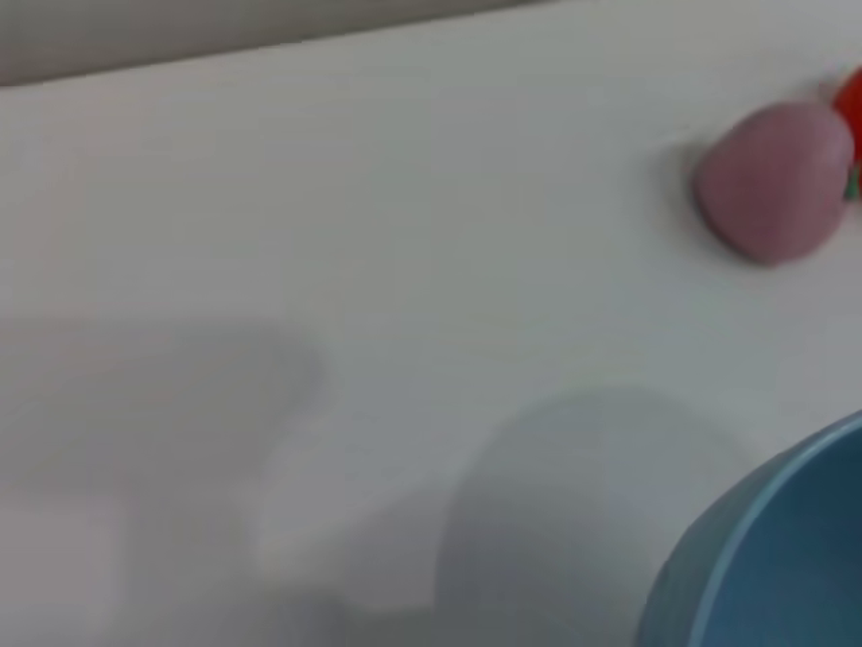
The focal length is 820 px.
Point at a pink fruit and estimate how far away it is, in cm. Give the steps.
Pixel: (775, 182)
Endpoints: (732, 130), (833, 231)
Apparent size = √((833 - 732)² + (231 - 130)²) = 143 px
Actual size ≈ 5.8 cm
Distance from the camera = focal length · actual size / apparent size = 820 · 5.8 / 143 = 33.3 cm
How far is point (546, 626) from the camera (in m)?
0.250
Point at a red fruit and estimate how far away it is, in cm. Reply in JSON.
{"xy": [849, 101], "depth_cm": 39.2}
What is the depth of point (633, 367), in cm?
30.4
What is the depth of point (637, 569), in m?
0.267
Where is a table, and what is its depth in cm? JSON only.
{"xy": [338, 202], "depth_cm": 29.8}
